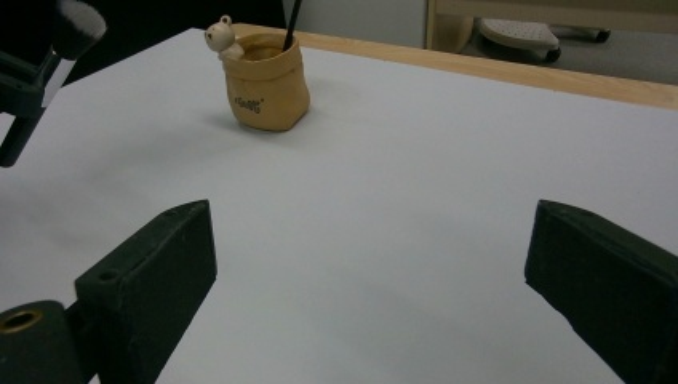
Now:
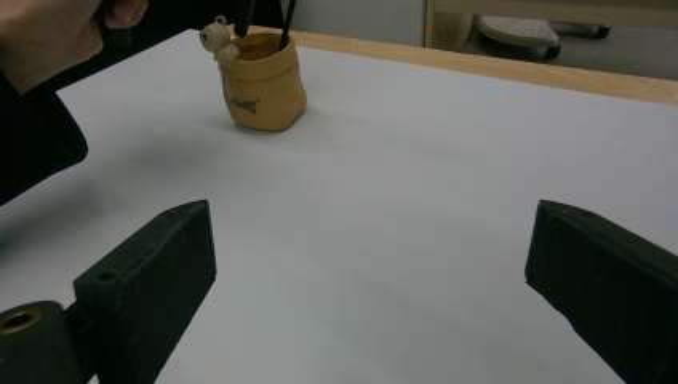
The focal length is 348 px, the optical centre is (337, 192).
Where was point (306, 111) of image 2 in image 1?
[309, 111]
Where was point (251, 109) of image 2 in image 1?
[255, 109]
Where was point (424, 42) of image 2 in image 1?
[425, 44]
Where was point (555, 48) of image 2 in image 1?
[555, 52]
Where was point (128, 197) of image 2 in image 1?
[132, 195]
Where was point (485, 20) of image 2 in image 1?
[486, 22]
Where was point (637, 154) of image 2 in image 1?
[636, 158]
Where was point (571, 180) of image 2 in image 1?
[571, 182]
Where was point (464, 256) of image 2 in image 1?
[465, 257]
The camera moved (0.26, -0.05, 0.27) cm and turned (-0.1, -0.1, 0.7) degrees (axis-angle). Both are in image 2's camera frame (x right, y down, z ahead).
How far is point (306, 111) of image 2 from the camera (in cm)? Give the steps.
In image 1: (309, 111)
Lens distortion: small
Without the rotation = (309, 111) rotated by (0.1, 0.1, -0.7) degrees = (309, 111)
Shift in x = 309 - 306 = 3 px, too small to triangulate
Depth by eye ~ 38.0 cm
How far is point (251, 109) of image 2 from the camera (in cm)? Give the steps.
In image 1: (255, 109)
Lens distortion: small
Without the rotation = (255, 109) rotated by (0.1, 0.1, -0.7) degrees = (255, 109)
Shift in x = 255 - 251 = 4 px, too small to triangulate
Depth by eye ~ 33.8 cm
